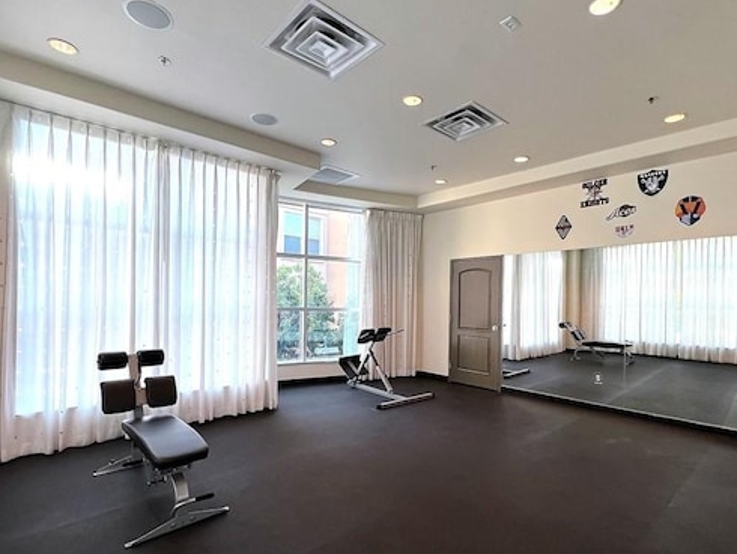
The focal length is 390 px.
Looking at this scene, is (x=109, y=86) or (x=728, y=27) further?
(x=109, y=86)

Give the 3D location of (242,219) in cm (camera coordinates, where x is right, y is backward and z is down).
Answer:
(-159, -497, -71)

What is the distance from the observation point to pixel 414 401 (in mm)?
5605

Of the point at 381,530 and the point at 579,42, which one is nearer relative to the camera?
the point at 381,530

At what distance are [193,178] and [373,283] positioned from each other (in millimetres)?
3452

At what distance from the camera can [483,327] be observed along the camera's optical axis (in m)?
6.58

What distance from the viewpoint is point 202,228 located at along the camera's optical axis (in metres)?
4.62

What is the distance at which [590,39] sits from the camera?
2750 millimetres

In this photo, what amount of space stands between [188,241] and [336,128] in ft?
6.97

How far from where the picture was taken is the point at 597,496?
9.25 ft

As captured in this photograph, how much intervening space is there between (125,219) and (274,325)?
2.08 metres

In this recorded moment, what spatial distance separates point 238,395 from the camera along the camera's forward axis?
4.79 meters

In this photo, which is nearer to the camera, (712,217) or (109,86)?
(109,86)

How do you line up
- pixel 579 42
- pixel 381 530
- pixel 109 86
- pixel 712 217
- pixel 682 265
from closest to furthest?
1. pixel 381 530
2. pixel 579 42
3. pixel 109 86
4. pixel 712 217
5. pixel 682 265

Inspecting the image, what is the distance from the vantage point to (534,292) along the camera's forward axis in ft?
27.3

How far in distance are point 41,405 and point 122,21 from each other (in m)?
3.31

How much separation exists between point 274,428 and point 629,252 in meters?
7.92

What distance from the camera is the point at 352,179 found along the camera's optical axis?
20.2 ft

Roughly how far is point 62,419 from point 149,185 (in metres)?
2.49

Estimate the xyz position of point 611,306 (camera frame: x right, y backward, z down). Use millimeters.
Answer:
(5265, -8293, 665)

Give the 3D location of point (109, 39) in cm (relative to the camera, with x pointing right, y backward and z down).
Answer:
(-186, -290, -168)

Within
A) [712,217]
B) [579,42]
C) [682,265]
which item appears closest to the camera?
[579,42]

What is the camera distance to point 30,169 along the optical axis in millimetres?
3630
